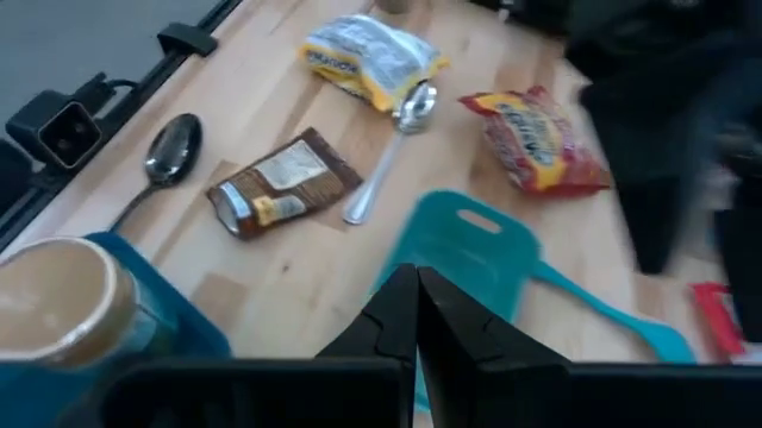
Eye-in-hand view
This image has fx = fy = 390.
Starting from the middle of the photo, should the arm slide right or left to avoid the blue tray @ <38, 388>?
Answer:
Right.
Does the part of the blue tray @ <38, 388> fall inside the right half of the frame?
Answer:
No.
